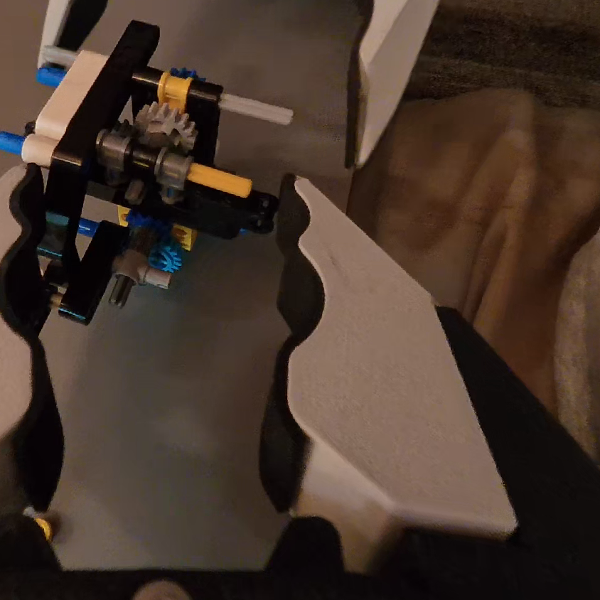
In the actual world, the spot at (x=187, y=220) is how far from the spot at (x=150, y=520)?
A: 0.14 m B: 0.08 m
B
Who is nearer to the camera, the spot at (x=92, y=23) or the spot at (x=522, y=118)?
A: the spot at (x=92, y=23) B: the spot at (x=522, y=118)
A
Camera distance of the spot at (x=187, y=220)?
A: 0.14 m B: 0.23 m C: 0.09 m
A
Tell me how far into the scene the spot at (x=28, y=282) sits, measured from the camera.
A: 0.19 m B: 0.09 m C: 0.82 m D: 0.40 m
B
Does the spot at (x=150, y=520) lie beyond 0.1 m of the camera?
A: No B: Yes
B
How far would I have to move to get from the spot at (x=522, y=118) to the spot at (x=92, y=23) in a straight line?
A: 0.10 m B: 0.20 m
B
